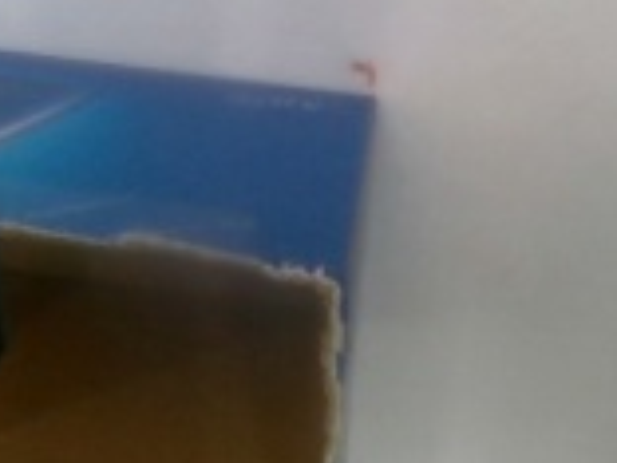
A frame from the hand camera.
<question>What is the depth value of point column 25, row 322? Tell me briefly.</question>
<answer>It's about 33.4 centimeters away.</answer>
<question>Depth of point column 405, row 45 from the viewer? Tell me briefly.</question>
<answer>About 32.1 centimeters from the camera.</answer>
<question>the depth at point column 611, row 112? Tell me briefly.</question>
<answer>It's 32.2 centimeters away.</answer>
<question>How far from point column 81, row 128 is point column 25, row 322? Tell me briefly.</question>
<answer>About 11.4 centimeters, straight-line.</answer>
<question>Give me the range from the camera to point column 81, row 128. Tell me briefly.</question>
<answer>Approximately 25.0 centimeters.</answer>
<question>Compute the depth of point column 132, row 152 in camera coordinates. Tell me briefly.</question>
<answer>Looks like 23.7 centimeters.</answer>
<question>How far is point column 350, row 433 from me, looking through this camera? Tell me briefly.</question>
<answer>Maybe 39.0 centimeters.</answer>
<question>For this image, is point column 579, row 65 less than 71 centimeters away from the camera? Yes or no?</question>
<answer>yes</answer>
